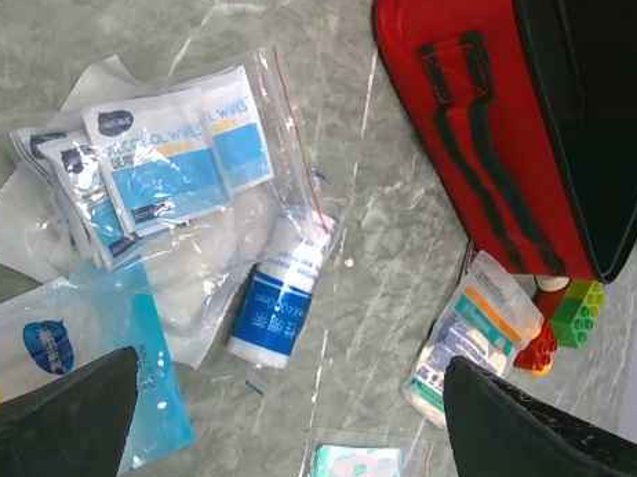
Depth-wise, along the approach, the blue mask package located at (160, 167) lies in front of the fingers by 0.09 metres.
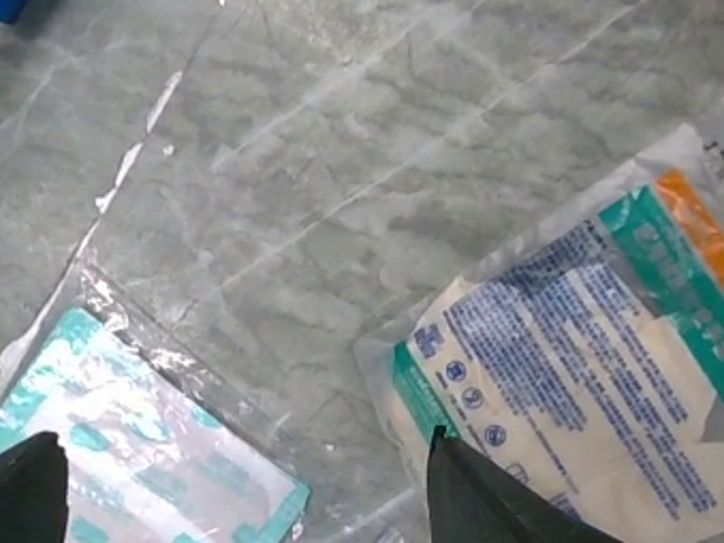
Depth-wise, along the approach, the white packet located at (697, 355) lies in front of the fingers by 0.05 metres.
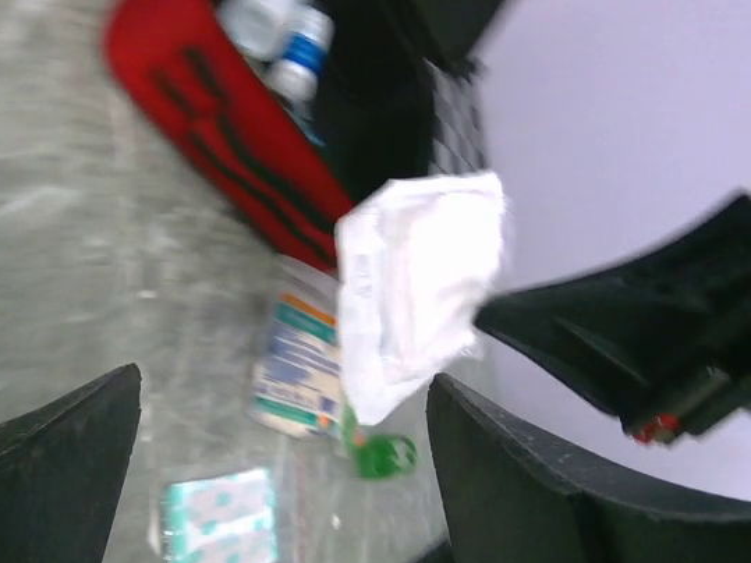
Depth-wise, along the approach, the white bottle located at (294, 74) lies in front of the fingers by 0.33 metres.
